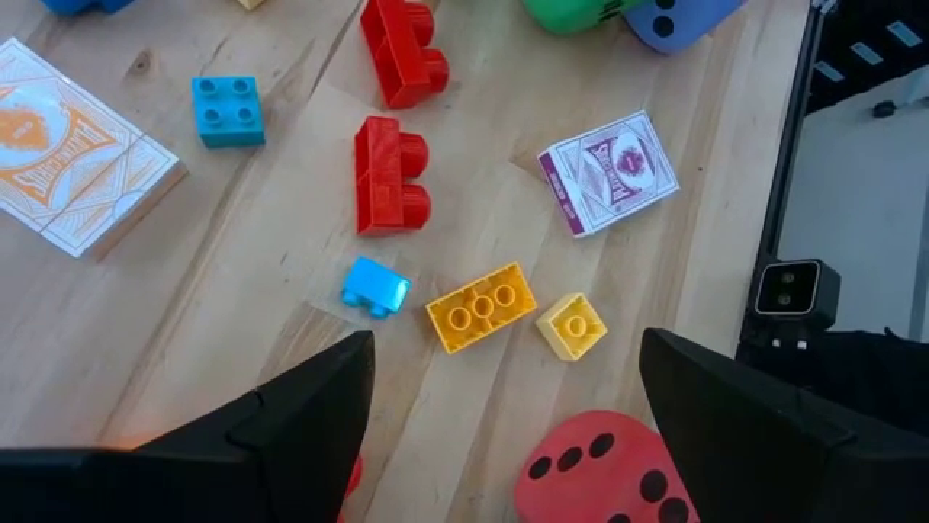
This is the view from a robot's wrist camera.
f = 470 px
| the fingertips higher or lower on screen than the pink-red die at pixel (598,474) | Higher. |
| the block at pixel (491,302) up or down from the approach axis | Down. |
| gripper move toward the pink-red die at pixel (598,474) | 2.2 inches right, then 5.1 inches down, then 3.7 inches forward. |
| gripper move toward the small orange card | 7.7 inches left, then 0.9 inches up, then 5.1 inches forward. |
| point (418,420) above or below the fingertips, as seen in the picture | Below. |
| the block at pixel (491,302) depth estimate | 11.1 inches. |
